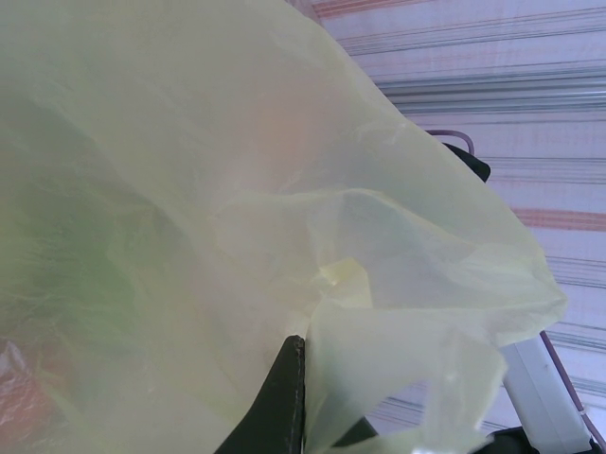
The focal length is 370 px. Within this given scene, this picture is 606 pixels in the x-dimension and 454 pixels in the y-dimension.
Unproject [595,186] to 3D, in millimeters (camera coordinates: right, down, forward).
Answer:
(551, -70, 679)

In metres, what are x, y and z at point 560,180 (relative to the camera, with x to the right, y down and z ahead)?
(0.501, -0.085, 0.700)

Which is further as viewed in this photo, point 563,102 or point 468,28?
point 563,102

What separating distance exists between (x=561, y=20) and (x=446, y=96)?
0.24 meters

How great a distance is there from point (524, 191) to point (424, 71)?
1.016 feet

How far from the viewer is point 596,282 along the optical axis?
0.67 meters

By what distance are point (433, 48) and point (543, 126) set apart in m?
0.28

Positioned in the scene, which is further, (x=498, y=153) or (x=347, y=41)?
(x=498, y=153)

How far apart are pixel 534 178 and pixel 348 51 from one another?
0.44 meters

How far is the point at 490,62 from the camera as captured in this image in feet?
2.22

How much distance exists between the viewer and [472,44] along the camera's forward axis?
0.63m

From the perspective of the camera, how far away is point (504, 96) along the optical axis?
737 mm

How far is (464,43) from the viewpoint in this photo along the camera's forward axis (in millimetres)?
631

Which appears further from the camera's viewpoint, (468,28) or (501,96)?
(501,96)

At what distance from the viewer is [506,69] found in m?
0.69

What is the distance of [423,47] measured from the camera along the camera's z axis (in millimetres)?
658

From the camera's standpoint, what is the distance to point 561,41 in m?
0.59

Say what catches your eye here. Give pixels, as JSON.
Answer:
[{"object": "film", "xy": [237, 189]}]
